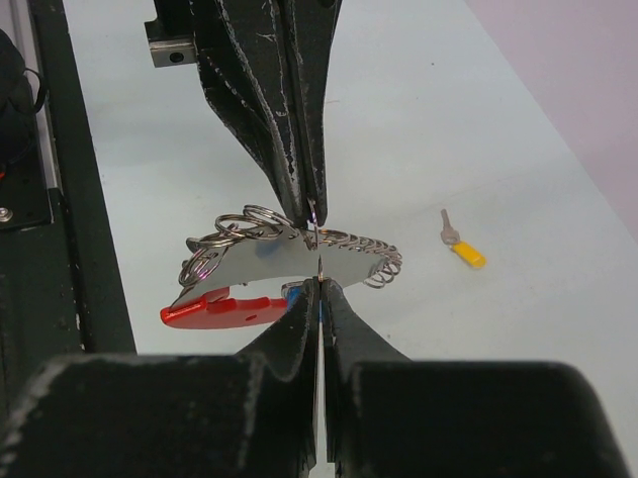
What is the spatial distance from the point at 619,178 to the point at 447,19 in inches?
16.07

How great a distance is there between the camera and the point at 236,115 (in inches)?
6.20

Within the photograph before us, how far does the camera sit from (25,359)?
345 millimetres

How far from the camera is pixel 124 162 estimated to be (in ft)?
1.488

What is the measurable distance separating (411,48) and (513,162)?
25.8 cm

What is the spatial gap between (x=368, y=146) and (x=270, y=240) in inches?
16.58

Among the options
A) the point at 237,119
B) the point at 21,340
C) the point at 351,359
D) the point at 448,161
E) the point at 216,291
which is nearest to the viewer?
the point at 351,359

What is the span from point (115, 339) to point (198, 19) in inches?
12.74

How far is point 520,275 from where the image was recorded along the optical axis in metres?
0.512

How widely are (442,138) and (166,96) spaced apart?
0.390 meters

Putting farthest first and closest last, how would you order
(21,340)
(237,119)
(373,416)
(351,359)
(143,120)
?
(143,120) > (21,340) > (237,119) > (351,359) > (373,416)

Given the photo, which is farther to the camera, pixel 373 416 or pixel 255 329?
pixel 255 329

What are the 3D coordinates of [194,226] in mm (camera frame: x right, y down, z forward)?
(-137, -13, 438)

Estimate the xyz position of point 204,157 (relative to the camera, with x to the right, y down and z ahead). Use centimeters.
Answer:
(-13.8, -9.9, 48.0)

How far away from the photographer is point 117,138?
465 mm

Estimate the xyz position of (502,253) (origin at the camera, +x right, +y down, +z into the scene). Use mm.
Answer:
(243, 19, 521)

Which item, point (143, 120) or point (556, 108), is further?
point (556, 108)

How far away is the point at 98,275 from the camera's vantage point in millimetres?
394

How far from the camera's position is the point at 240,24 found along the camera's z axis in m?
0.127

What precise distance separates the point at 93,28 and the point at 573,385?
2.172 ft

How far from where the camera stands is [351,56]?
2.052ft

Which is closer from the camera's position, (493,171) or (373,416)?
(373,416)

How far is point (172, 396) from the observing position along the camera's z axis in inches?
1.28
